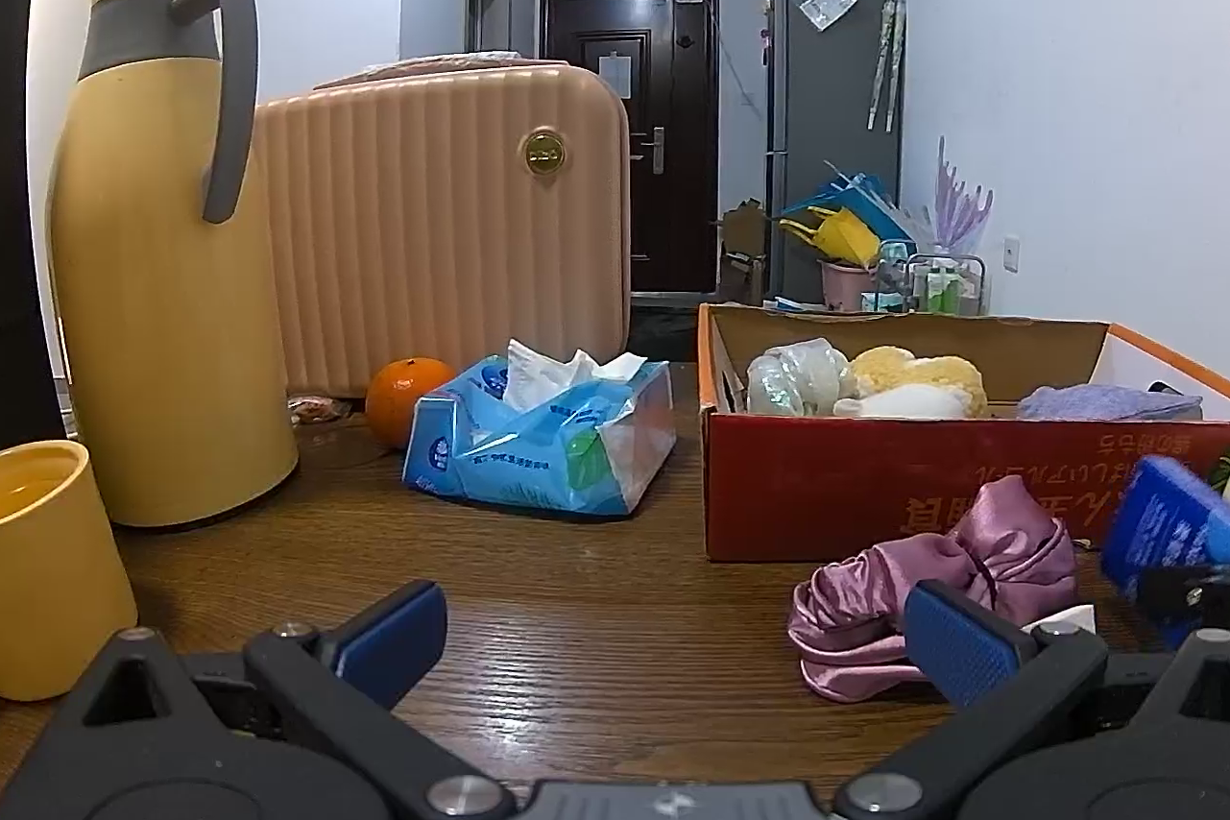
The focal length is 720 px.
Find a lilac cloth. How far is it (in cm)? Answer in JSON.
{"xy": [1008, 555], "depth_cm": 23.9}
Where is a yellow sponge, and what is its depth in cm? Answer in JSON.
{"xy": [880, 369], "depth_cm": 43.3}
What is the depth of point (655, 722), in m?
0.220
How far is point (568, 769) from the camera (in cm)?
19.8
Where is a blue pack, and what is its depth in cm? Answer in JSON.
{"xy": [587, 450], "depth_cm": 34.3}
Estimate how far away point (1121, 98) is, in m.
1.158
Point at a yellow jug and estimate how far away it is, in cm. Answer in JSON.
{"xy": [160, 212], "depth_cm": 27.5}
